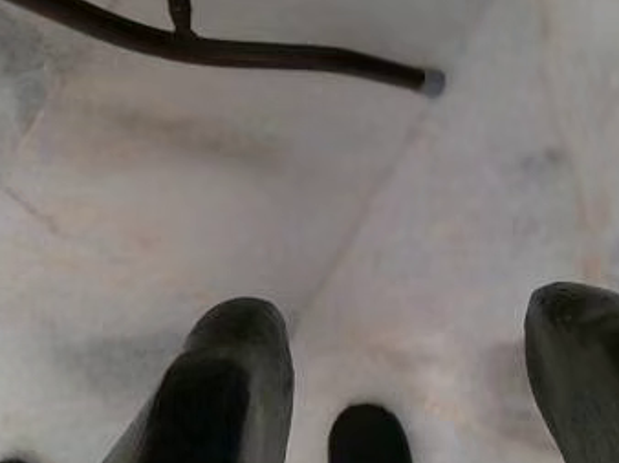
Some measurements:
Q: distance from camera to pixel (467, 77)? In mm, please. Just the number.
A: 688
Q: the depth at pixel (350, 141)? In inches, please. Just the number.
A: 27.0
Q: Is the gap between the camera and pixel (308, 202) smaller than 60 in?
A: yes
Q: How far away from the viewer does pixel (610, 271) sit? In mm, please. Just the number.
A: 646
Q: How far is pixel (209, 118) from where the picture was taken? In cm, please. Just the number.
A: 70.2
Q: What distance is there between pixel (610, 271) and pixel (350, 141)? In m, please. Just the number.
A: 0.261
